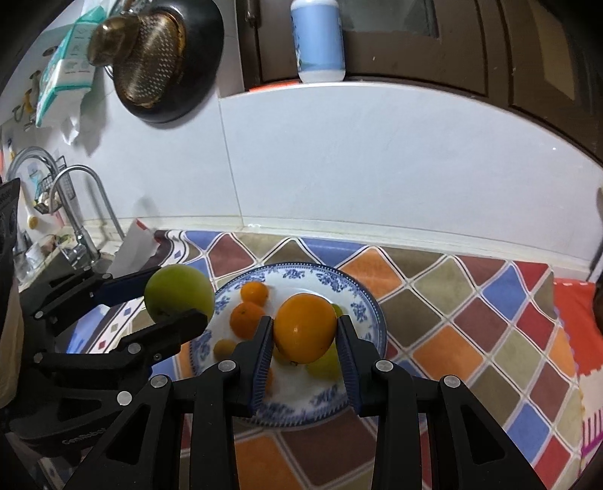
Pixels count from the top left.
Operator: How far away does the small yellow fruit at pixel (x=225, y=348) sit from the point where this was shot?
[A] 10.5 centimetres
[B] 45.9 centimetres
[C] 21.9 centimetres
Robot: C
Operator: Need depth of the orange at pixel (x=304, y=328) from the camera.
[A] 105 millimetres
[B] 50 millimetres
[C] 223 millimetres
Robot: A
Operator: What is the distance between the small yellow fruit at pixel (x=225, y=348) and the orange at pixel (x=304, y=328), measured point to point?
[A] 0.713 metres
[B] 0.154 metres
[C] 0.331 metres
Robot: B
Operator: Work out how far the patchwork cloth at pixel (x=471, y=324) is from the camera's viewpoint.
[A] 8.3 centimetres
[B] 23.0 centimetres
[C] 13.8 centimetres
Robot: B
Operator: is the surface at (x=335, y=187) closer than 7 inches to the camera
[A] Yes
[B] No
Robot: B
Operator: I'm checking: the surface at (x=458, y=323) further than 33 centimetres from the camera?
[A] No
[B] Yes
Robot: A
